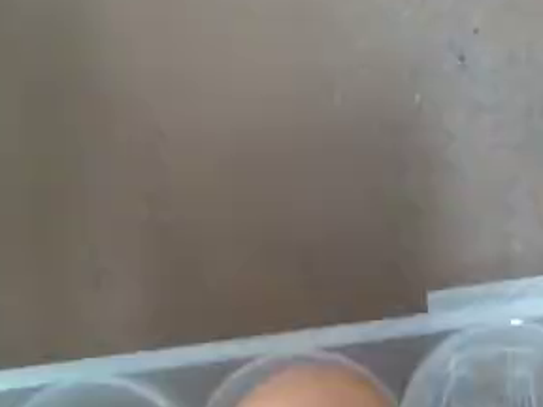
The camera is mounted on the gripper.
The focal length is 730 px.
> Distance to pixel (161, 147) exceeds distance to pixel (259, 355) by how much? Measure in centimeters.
2.9 cm
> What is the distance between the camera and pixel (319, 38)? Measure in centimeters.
18.7 cm
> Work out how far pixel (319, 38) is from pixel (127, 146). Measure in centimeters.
5.7 cm
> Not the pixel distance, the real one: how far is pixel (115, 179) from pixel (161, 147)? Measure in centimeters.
1.5 cm
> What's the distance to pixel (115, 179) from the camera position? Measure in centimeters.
19.6 cm
